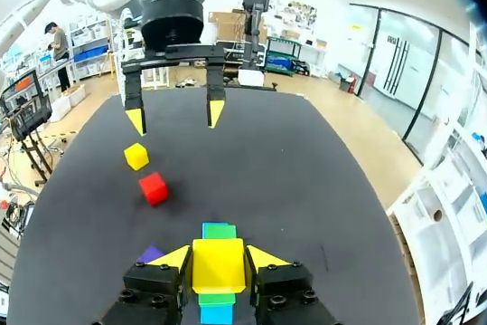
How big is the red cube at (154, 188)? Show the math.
True size ~ 4.1 cm
Opposite edges: (148, 175), (161, 201)
Apparent size = sqrt((161 - 148)**2 + (201 - 175)**2) = 29 px
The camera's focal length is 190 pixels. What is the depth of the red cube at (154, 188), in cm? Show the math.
Distance from the camera = focal length * true size / apparent size = 190 * 4.1 / 29 = 26.9 cm
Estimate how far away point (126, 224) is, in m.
0.23
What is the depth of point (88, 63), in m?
2.87
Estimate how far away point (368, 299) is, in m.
0.17
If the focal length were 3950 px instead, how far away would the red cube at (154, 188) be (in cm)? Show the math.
Distance from the camera = focal length * true size / apparent size = 3950 * 4.1 / 29 = 558.4 cm
